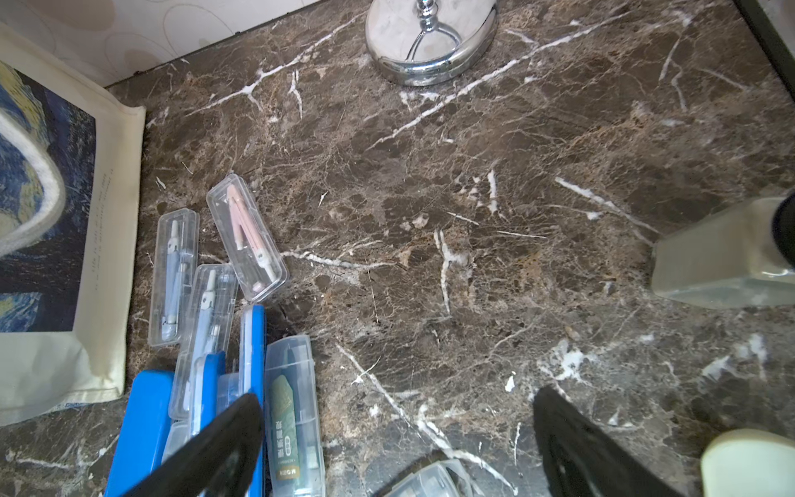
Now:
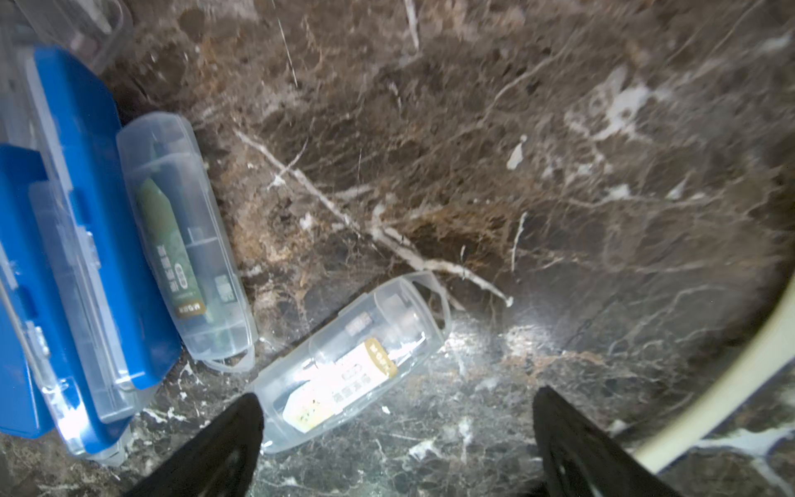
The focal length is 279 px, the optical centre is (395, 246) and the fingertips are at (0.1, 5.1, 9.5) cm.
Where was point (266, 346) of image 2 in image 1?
out of view
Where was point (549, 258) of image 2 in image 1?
[539, 459]
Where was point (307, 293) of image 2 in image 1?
[368, 466]
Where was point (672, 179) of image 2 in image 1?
[609, 411]
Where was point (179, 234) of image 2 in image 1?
[293, 414]
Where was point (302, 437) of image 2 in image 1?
out of view
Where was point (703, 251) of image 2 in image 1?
[643, 464]
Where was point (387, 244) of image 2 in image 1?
[428, 434]
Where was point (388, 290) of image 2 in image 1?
[428, 473]
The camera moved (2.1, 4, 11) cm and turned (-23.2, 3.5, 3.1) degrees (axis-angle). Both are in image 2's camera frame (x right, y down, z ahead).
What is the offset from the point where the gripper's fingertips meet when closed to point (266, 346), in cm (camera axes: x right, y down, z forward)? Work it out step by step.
Same point in image 1: out of view, so can't triangulate
Depth ≈ 17.5 cm
Right of the camera ≈ -8.2 cm
Down from the camera ≈ 5.9 cm
From the fingertips = (right, down, depth) - fingertips = (-8.2, 5.9, 17.5) - (0.1, 5.1, 9.5) = (-8.3, 0.8, 8.0) cm
Is that point where the fingertips would close? no
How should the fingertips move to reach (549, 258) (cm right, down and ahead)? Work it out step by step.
Same point in image 1: (539, 459)
Lens distortion: small, but non-square pixels can throw off triangulation
Depth ≈ 13.6 cm
Right of the camera = (x - centre x) · depth / focal length = (549 - 395) · 13.6 / 279 = 7.5 cm
Down from the camera = (y - centre y) · depth / focal length = (258 - 246) · 13.6 / 279 = 0.6 cm
From the fingertips = (right, down, depth) - fingertips = (7.5, 0.6, 13.6) - (0.1, 5.1, 9.5) = (7.4, -4.5, 4.1) cm
Is that point where the fingertips would close? no
